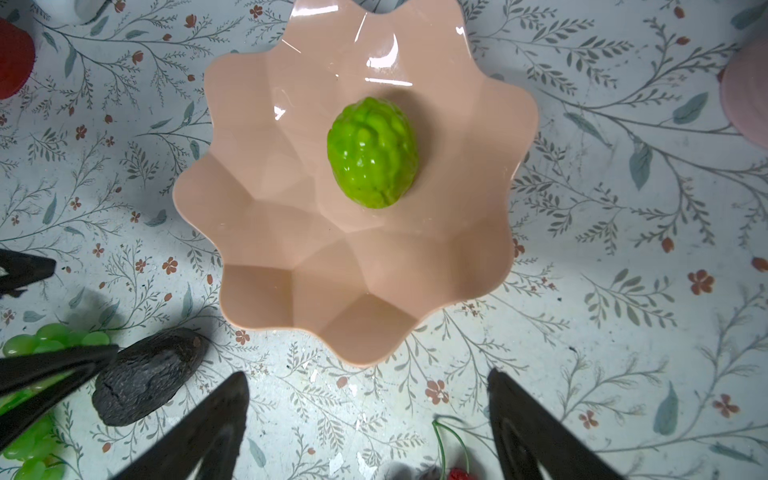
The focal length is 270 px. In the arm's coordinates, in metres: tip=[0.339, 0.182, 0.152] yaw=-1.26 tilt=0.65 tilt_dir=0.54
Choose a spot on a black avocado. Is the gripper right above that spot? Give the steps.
Black avocado: pixel (153, 367)
Going straight down, the gripper lands at: (388, 339)
Offset right in the picture: about -0.191 m
Offset up in the picture: about -0.028 m
Picture right, in the arm's axes = (cos(yaw), sin(yaw)) = (cos(-1.26), sin(-1.26)) = (0.306, -0.952)
Picture up, in the arm's axes = (-sin(yaw), cos(yaw)) = (0.952, 0.306)
Move = offset right * picture right + offset up * picture up = -0.191 * (0.306, -0.952) + (-0.028) * (0.952, 0.306) = (-0.085, 0.173) m
New position = tip + move = (0.339, 0.182) + (-0.085, 0.173) = (0.254, 0.355) m
Distance to move = sqrt((-0.085)^2 + 0.173^2) = 0.193 m
Lined up (within 0.02 m)? 0.193 >= 0.02, so no
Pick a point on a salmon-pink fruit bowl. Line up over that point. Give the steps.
Salmon-pink fruit bowl: pixel (334, 269)
Going straight down, the gripper lands at: (388, 339)
Offset right in the picture: about -0.048 m
Offset up in the picture: about 0.044 m
Picture right, in the arm's axes = (cos(yaw), sin(yaw)) = (cos(-1.26), sin(-1.26)) = (0.306, -0.952)
Picture up, in the arm's axes = (-sin(yaw), cos(yaw)) = (0.952, 0.306)
Move = offset right * picture right + offset up * picture up = -0.048 * (0.306, -0.952) + 0.044 * (0.952, 0.306) = (0.027, 0.059) m
New position = tip + move = (0.339, 0.182) + (0.027, 0.059) = (0.366, 0.241) m
Distance to move = sqrt(0.027^2 + 0.059^2) = 0.065 m
Lined up already (within 0.02 m)? 0.065 >= 0.02, so no
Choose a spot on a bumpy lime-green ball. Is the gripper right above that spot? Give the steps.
Bumpy lime-green ball: pixel (372, 137)
Going straight down, the gripper lands at: (388, 339)
Offset right in the picture: about -0.006 m
Offset up in the picture: about 0.121 m
Picture right, in the arm's axes = (cos(yaw), sin(yaw)) = (cos(-1.26), sin(-1.26)) = (0.306, -0.952)
Picture up, in the arm's axes = (-sin(yaw), cos(yaw)) = (0.952, 0.306)
Move = offset right * picture right + offset up * picture up = -0.006 * (0.306, -0.952) + 0.121 * (0.952, 0.306) = (0.113, 0.043) m
New position = tip + move = (0.339, 0.182) + (0.113, 0.043) = (0.452, 0.225) m
Distance to move = sqrt(0.113^2 + 0.043^2) = 0.121 m
Lined up (within 0.02 m)? 0.121 >= 0.02, so no
